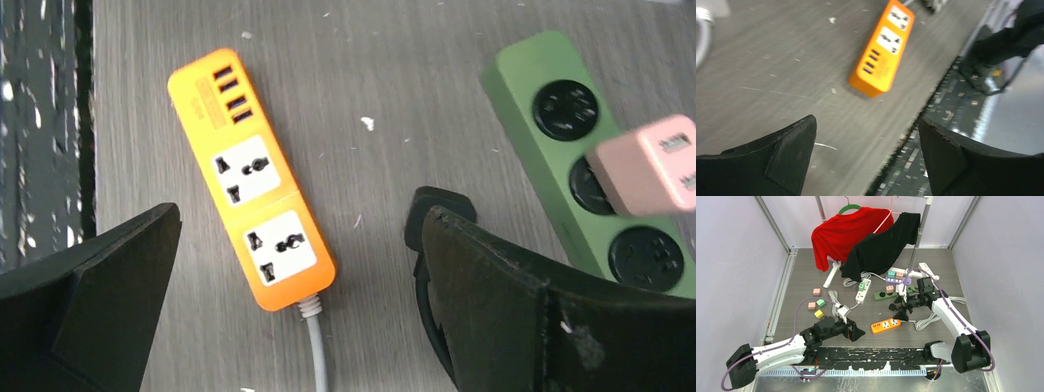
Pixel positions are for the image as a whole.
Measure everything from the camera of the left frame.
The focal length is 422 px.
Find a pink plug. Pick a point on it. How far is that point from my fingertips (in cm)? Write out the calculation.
Where the fingertips would meet: at (297, 215), depth ≈ 14.9 cm
Pink plug: at (666, 163), depth ≈ 18.3 cm
Forward = object depth − fingertip depth = 18.3 − 14.9 = 3.4 cm
Right of the fingertips ≈ 16.2 cm
Down from the fingertips ≈ -1.8 cm
Distance = √(forward² + right² + down²) = √(3.4² + 16.2² + (-1.8)²) = 16.7 cm
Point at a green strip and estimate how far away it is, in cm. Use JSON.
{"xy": [536, 147], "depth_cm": 23.9}
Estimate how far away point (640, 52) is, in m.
0.267
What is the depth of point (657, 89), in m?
0.262
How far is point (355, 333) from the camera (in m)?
0.257
